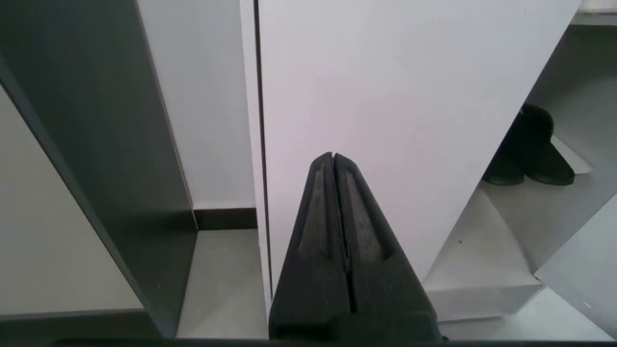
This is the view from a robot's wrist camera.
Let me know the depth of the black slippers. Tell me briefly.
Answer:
Around 17.3 in.
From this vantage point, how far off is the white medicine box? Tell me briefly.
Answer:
I can't spot any white medicine box.
